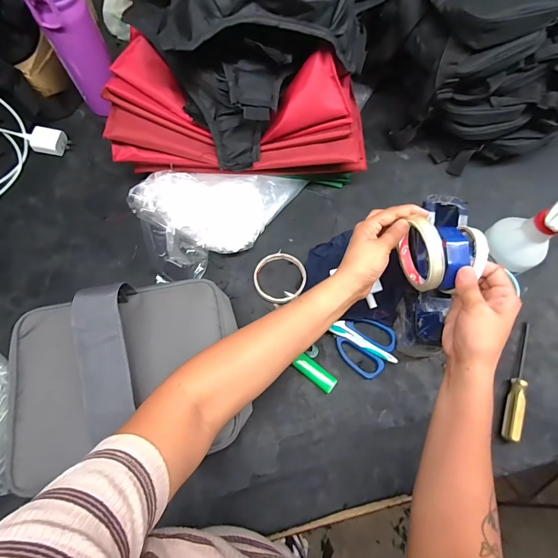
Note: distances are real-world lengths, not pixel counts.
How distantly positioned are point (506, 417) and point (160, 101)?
673 millimetres

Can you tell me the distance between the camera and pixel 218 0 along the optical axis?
0.373 metres

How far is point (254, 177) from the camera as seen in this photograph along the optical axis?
20.63 inches

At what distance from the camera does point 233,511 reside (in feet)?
1.304

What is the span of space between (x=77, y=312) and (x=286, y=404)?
0.289 metres

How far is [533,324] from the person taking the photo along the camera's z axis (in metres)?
0.498

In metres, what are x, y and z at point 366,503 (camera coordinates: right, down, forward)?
(0.112, 0.289, 0.410)

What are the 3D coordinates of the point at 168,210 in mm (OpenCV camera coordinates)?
(-178, -110, 515)

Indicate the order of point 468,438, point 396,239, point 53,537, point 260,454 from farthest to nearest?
point 260,454, point 396,239, point 468,438, point 53,537

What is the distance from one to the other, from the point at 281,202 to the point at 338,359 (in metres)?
0.276

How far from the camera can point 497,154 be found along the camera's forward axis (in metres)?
0.564

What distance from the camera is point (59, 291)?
0.496 metres

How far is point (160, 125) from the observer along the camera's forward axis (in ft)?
1.587

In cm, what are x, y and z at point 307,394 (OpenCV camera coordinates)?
(4.1, 16.5, 45.5)

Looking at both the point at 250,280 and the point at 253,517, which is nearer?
the point at 253,517

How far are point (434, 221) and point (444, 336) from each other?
16.8cm

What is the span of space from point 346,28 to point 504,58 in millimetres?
237

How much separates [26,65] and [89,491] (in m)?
0.700

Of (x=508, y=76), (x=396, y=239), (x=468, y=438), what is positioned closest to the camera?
(x=468, y=438)

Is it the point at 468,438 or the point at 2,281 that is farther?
the point at 2,281

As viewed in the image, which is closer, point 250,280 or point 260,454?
point 260,454

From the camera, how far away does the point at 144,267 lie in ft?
1.743

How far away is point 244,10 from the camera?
0.381m
